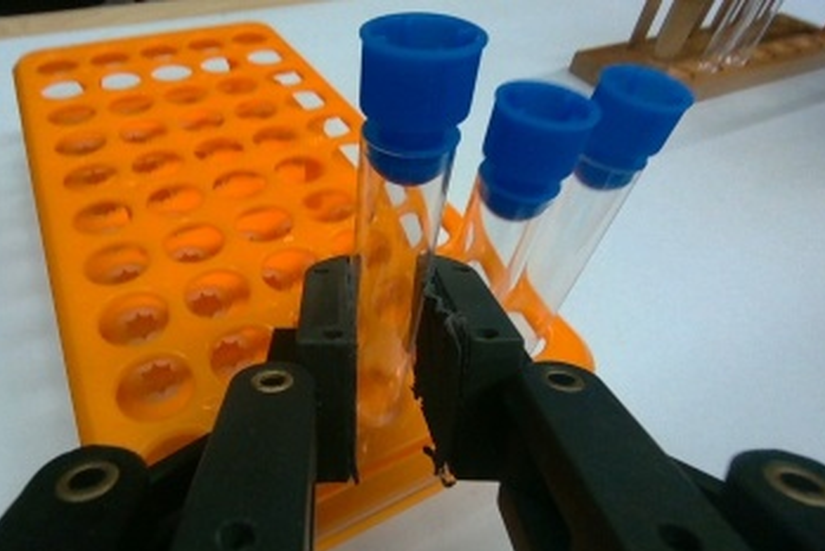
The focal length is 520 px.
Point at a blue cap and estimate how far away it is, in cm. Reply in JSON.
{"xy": [544, 117], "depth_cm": 7.0}
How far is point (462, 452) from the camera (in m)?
0.082
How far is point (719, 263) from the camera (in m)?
0.237
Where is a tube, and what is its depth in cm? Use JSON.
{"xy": [424, 121], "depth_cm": 6.1}
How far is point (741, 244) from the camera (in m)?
0.247
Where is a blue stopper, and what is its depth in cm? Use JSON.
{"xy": [641, 100], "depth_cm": 7.5}
